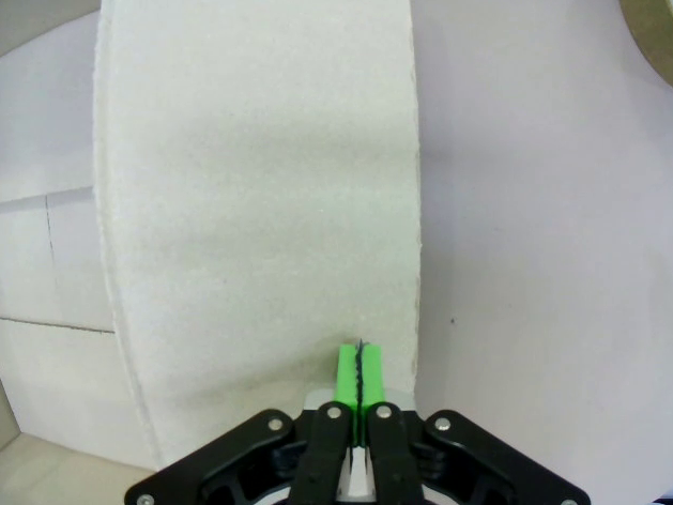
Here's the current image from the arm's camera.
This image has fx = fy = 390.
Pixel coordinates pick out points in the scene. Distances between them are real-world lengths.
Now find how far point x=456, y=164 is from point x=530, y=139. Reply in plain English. Going straight from point x=530, y=139 to point x=456, y=164 covers 0.048m.
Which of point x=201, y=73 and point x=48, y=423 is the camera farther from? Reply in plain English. Between point x=48, y=423 and point x=201, y=73, the one that lies farther from the camera is point x=48, y=423.
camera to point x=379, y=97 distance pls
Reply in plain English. From the look of it, point x=379, y=97 is 0.142m from the camera.
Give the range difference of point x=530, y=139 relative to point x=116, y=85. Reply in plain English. In this image, point x=530, y=139 is behind point x=116, y=85 by roughly 0.062m.
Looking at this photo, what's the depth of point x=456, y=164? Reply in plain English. In camera coordinates, point x=456, y=164 has a depth of 0.198m.
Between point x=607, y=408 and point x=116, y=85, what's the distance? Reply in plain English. The distance of point x=607, y=408 from point x=116, y=85 is about 0.366m.
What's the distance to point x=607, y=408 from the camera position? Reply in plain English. In camera coordinates, point x=607, y=408 has a depth of 0.222m.
